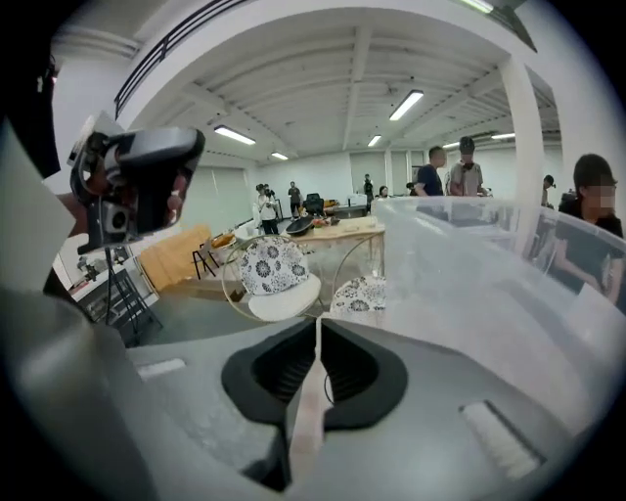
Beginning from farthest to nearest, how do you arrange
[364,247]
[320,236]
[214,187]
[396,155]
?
1. [396,155]
2. [214,187]
3. [364,247]
4. [320,236]

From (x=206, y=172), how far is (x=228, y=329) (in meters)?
4.546

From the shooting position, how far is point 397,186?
5.226 metres

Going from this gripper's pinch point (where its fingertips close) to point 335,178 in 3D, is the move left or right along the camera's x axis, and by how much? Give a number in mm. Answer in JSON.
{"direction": "right", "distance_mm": 711}

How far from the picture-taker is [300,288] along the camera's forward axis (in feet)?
2.669

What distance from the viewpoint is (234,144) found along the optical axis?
10.503 feet

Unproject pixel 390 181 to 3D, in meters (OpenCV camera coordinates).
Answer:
(2.917, -2.553, 5.186)

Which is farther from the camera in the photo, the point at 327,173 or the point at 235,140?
the point at 327,173

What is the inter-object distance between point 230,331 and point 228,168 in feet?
17.361

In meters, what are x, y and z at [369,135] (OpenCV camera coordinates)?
(1.654, -3.481, 3.858)

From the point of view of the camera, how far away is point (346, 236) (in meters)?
1.611

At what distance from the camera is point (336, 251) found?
119.20 inches

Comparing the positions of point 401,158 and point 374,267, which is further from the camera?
point 401,158

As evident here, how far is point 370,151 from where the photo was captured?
15.995 feet

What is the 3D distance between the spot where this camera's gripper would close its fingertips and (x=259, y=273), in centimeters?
79.4

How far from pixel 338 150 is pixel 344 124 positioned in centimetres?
197.1

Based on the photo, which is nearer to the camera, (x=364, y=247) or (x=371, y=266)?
(x=371, y=266)

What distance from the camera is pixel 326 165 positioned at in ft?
16.894

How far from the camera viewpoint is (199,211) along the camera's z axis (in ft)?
11.309

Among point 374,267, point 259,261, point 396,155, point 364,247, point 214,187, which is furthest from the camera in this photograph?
point 396,155

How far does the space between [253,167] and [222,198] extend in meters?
1.909

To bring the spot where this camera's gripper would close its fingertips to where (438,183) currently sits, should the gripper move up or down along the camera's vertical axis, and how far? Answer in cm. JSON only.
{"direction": "up", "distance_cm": 75.8}

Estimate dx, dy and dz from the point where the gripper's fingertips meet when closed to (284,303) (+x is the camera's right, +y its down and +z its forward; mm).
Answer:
(-157, 239, 610)

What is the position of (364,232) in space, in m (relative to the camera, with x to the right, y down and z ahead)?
(0.539, -0.159, 1.614)

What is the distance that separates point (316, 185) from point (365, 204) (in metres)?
2.735

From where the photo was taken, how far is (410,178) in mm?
5081

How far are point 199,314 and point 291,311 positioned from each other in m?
1.474
